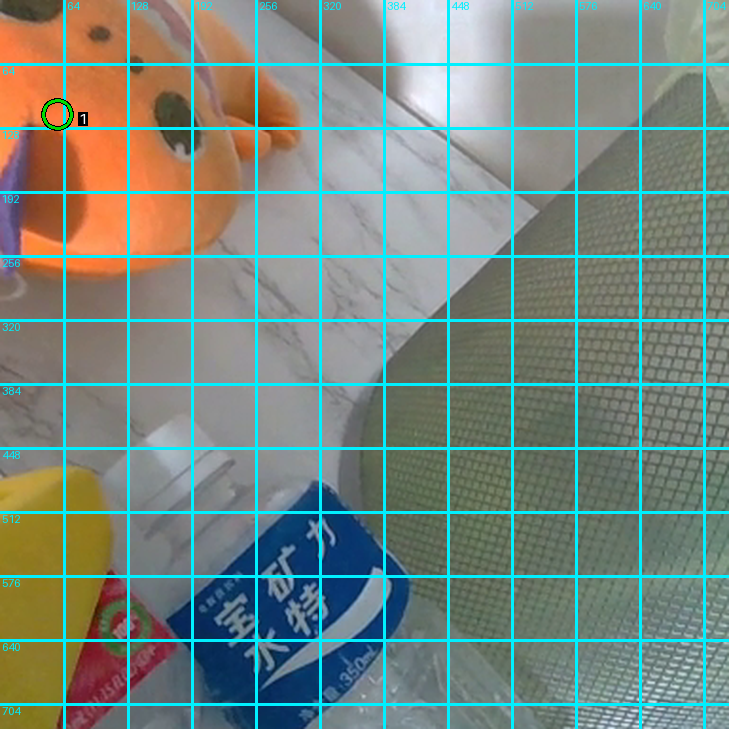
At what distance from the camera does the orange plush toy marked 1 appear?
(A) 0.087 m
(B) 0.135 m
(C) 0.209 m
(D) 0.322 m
(C) 0.209 m
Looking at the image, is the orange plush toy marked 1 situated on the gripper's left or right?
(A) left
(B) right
(A) left
